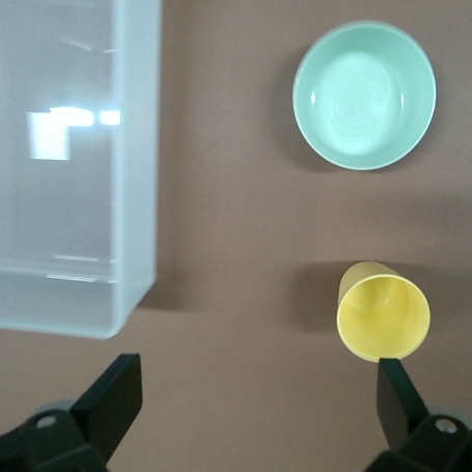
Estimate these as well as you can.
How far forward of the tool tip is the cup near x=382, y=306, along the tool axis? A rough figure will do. 24 cm
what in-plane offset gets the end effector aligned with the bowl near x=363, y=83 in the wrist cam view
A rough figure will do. Right: 8 cm; up: 18 cm
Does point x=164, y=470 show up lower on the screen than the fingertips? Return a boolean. True
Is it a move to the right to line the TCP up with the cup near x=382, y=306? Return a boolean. True
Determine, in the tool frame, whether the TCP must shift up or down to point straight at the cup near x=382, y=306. Down
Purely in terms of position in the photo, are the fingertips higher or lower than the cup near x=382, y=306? Lower
